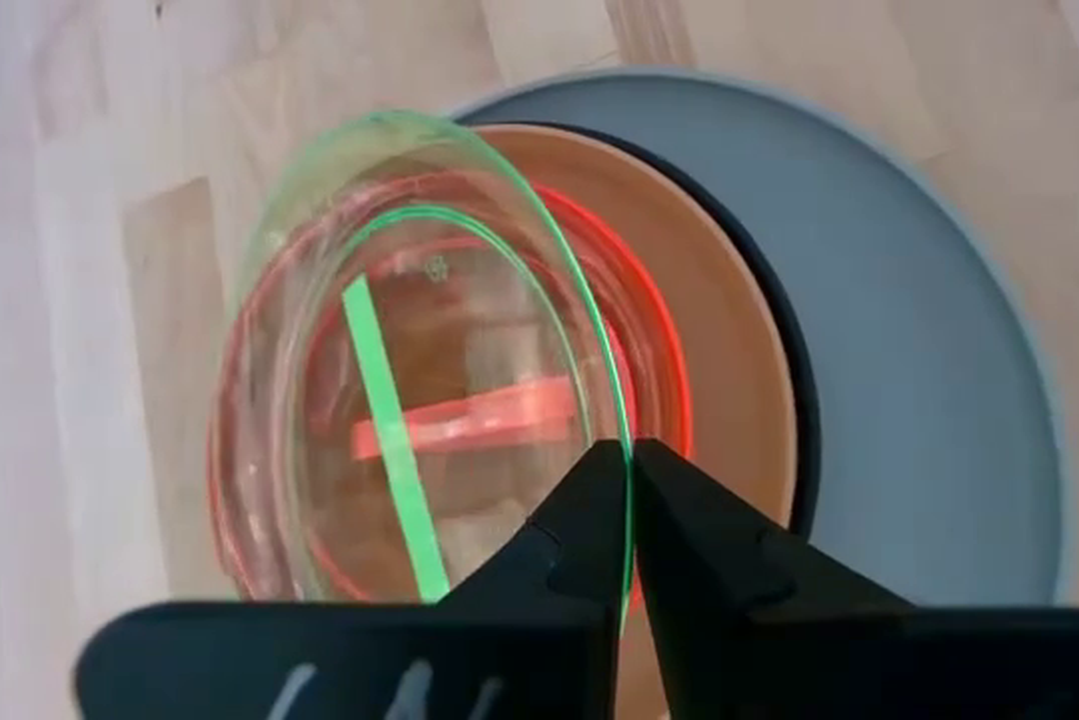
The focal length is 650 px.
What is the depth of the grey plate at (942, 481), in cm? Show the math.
True size ≈ 20.6 cm
Edge pixels: (627, 70), (1058, 586)
Size in pixels = √((1058 - 627)² + (586 - 70)²) = 672 px
Depth = focal length × true size / size in pixels = 650 × 20.6 / 672 = 19.9 cm
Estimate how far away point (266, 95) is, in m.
0.28
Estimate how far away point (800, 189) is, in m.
0.21
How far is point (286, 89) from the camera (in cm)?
27.6
